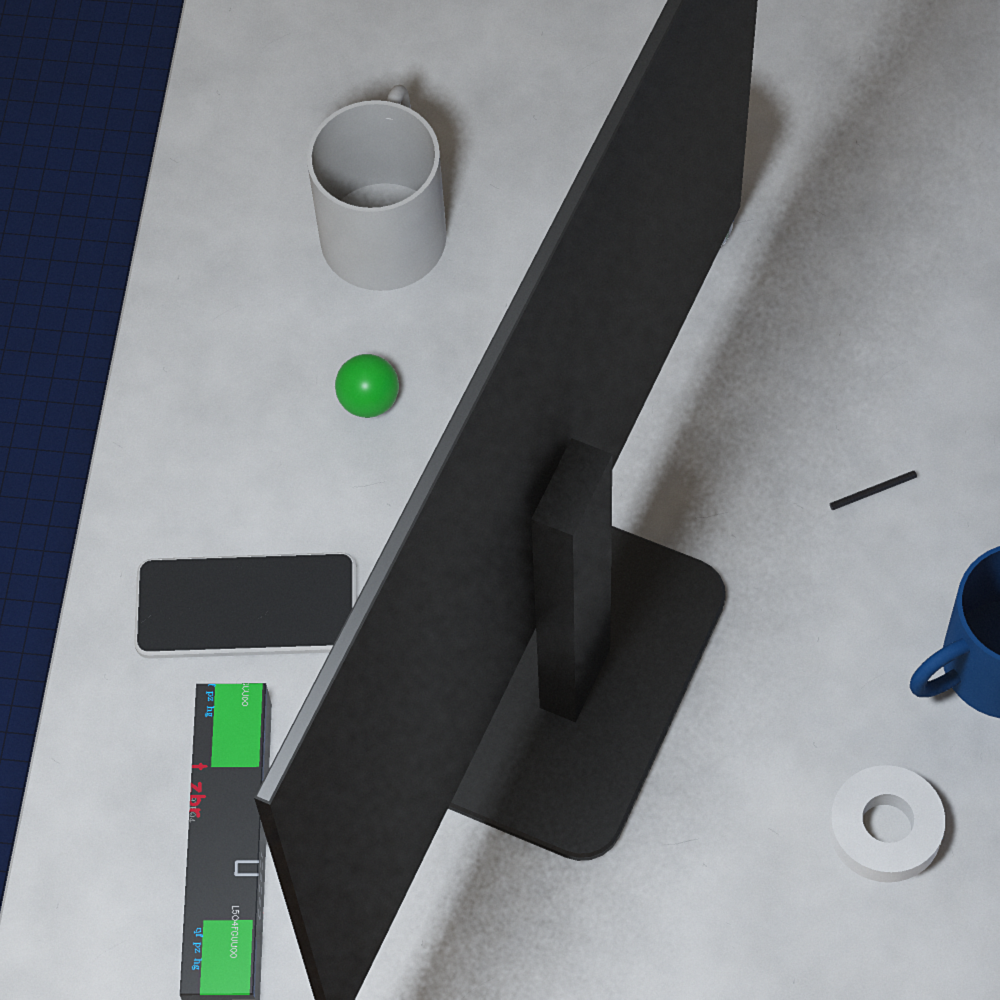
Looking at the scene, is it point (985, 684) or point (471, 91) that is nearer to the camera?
point (985, 684)

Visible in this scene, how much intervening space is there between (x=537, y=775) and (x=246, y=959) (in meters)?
0.218

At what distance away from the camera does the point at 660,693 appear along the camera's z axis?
71.31 inches

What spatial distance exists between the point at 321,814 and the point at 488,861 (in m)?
0.422

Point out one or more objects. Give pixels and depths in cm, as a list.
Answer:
- mug (374, 175): 198.8 cm
- phone (242, 604): 185.0 cm

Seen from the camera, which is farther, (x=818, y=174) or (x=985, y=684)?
(x=818, y=174)

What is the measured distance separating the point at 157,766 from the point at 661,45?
2.025ft

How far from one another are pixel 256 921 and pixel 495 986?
151 mm

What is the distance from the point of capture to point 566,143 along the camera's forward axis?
2.013 metres

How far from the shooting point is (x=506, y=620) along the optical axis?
1.615 m

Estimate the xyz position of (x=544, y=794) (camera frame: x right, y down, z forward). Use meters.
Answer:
(0.028, 0.184, 1.783)

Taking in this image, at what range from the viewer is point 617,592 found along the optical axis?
72.59 inches

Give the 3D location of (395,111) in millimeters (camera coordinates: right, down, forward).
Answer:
(-70, -261, 1914)

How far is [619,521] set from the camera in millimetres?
1878

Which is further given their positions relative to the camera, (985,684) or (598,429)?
(985,684)

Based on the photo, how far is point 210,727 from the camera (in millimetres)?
1781

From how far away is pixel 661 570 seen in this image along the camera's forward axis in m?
1.850

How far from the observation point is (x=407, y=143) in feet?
6.376
